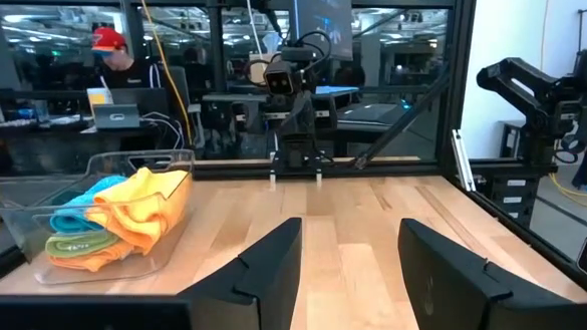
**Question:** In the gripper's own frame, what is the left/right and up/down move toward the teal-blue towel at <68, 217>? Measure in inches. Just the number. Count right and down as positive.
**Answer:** (-12.3, 4.6)

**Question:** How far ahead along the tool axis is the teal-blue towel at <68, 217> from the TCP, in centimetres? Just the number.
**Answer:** 24.3

